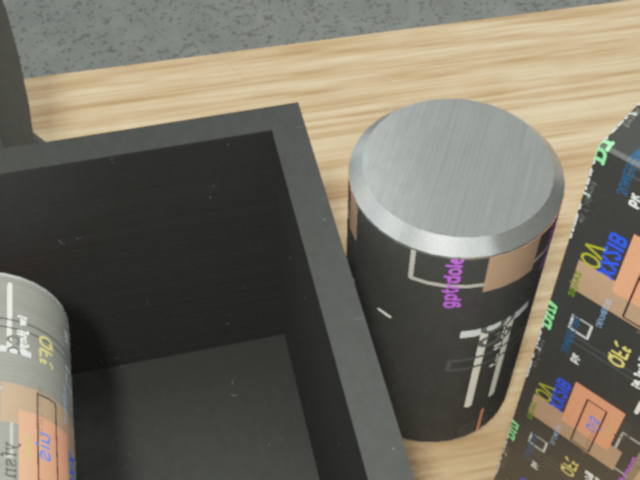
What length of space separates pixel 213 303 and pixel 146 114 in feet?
0.49

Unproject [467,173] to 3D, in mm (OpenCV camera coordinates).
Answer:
(44, -20, 289)

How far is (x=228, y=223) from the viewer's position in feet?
1.09

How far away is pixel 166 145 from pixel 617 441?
6.40 inches

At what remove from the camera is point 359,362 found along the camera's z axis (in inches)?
9.84

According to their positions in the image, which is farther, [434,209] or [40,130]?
[40,130]

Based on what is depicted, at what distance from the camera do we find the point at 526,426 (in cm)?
31.2

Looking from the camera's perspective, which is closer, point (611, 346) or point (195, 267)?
point (611, 346)

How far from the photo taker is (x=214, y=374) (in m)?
0.38

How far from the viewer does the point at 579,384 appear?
0.28m

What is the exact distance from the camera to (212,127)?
30.5 centimetres

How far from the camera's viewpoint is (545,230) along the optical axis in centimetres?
28.1

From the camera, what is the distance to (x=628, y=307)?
0.795ft

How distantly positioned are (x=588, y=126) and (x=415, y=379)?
0.672ft

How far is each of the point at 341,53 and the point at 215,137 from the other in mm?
223

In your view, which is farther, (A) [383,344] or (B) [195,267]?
(B) [195,267]

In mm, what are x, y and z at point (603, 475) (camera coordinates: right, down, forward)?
(88, 73, 298)
